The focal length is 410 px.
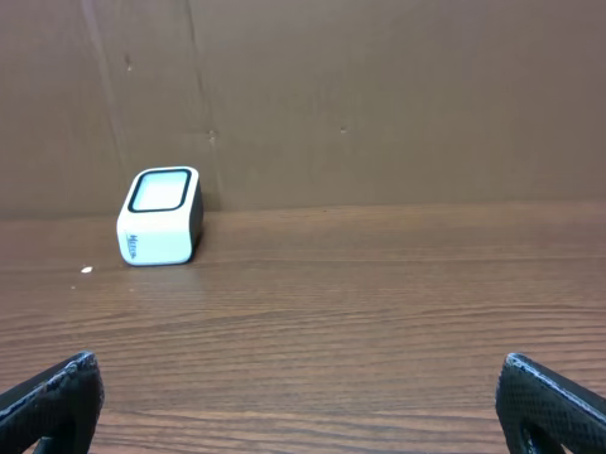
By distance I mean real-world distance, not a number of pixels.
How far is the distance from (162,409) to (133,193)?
11.91 inches

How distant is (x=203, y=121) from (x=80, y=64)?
0.614 feet

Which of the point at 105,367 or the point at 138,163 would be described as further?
the point at 138,163

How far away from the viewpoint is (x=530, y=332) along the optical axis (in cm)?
36.3

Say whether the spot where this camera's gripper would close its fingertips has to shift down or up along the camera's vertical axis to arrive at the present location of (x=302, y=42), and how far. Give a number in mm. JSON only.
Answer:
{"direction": "up", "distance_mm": 281}

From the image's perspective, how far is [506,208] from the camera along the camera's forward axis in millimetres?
597

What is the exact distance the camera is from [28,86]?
0.586 m

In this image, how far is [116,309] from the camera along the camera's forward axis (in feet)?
1.409

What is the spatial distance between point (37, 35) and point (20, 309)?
0.378 metres

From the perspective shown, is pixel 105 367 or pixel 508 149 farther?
pixel 508 149

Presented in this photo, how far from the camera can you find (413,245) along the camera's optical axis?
20.33 inches

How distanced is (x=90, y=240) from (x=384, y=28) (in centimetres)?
50.1

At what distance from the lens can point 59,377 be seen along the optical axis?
0.079 m

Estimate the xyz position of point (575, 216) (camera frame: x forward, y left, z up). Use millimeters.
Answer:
(563, -373, 15)

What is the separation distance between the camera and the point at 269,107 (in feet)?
1.917

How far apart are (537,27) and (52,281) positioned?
684 millimetres

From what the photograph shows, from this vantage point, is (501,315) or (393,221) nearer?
(501,315)

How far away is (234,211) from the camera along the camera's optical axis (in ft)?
2.132

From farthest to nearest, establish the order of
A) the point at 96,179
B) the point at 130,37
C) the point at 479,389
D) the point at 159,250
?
1. the point at 96,179
2. the point at 130,37
3. the point at 159,250
4. the point at 479,389

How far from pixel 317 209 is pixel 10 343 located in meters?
0.415

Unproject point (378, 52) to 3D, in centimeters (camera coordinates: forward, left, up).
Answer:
(54.5, -10.0, 23.3)

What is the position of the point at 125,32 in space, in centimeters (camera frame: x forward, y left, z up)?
(54.7, 24.1, 26.5)

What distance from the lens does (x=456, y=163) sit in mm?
607

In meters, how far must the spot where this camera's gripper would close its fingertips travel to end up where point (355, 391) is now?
0.243

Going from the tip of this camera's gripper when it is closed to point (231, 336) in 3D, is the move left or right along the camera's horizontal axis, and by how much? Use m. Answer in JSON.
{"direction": "left", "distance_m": 0.065}

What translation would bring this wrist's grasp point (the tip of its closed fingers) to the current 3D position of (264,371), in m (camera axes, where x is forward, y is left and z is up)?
(0.245, 0.030, -0.086)

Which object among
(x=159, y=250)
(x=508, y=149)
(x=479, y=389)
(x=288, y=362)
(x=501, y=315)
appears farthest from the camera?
(x=508, y=149)
